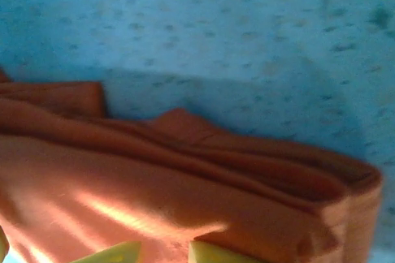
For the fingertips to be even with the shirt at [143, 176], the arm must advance 0.015m.
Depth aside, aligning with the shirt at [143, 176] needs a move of 0.007m to the left and 0.018m up.
